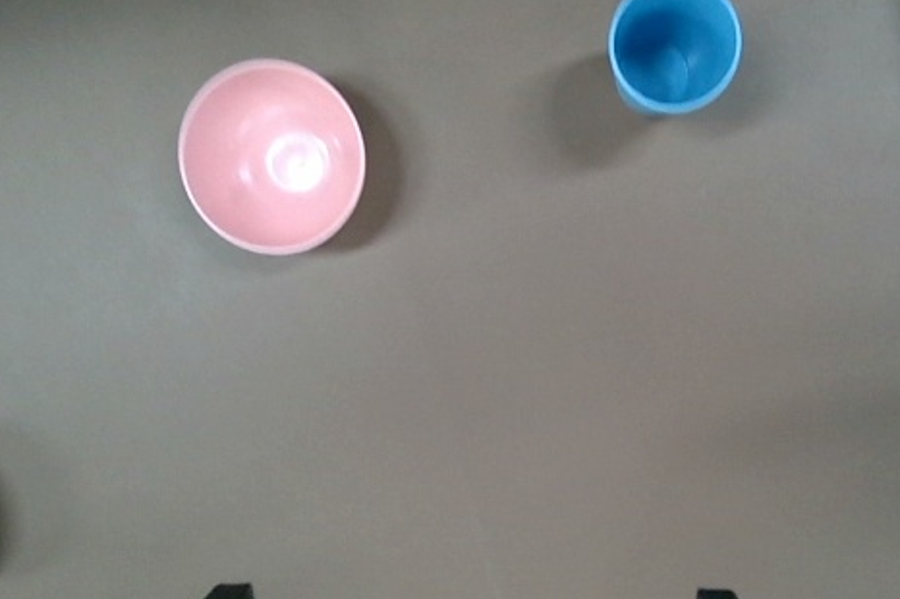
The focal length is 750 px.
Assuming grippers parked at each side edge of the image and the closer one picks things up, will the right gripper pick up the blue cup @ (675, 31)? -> yes
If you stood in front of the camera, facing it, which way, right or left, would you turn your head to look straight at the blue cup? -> left
